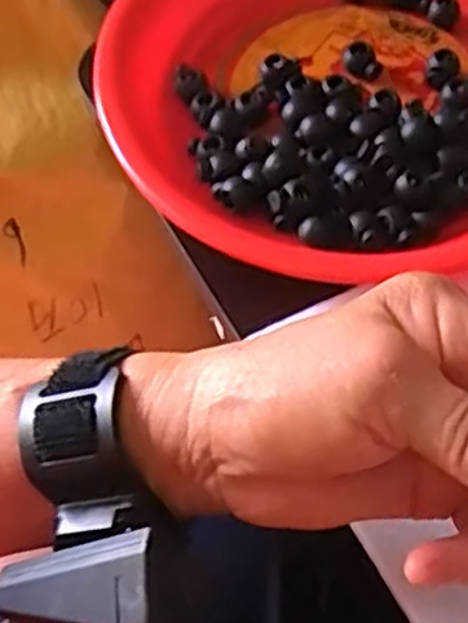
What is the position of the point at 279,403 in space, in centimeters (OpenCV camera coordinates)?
(1.3, 2.6, 23.5)

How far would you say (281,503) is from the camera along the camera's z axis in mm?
257

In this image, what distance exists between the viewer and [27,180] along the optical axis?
823mm

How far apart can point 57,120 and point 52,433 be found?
58.3cm

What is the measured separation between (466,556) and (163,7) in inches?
12.25

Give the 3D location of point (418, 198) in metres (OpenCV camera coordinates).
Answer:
(0.079, -0.047, 0.362)

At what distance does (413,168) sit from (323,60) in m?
0.093

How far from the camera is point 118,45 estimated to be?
0.414 meters

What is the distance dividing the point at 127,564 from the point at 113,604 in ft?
0.041

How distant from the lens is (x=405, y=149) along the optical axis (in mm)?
376

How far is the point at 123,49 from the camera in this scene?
0.415m

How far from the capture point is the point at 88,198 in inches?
33.43

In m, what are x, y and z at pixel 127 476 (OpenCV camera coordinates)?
(-0.034, 0.053, 0.266)

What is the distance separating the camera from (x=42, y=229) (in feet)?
2.831

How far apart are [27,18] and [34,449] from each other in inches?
25.02

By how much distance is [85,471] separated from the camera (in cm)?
26.5

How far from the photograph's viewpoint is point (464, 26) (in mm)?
438
